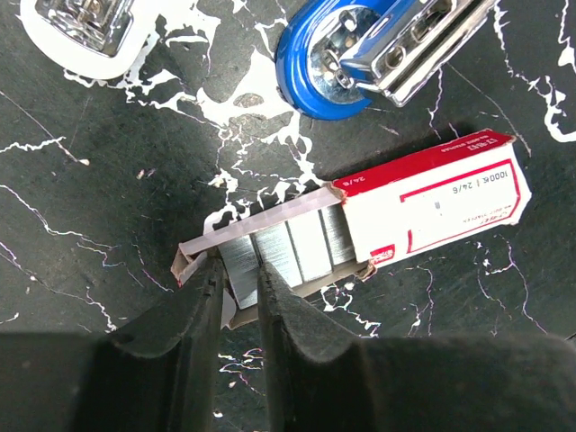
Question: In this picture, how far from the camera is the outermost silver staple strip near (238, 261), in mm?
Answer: Around 143 mm.

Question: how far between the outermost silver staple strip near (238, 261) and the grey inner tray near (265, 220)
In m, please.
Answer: ~0.018 m

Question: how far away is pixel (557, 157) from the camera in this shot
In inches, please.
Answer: It's about 7.3 in away.

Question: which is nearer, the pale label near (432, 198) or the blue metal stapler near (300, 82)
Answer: That would be the blue metal stapler.

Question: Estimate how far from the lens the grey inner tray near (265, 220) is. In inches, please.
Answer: Roughly 5.6 in.

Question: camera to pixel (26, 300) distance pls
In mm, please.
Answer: Roughly 130 mm.

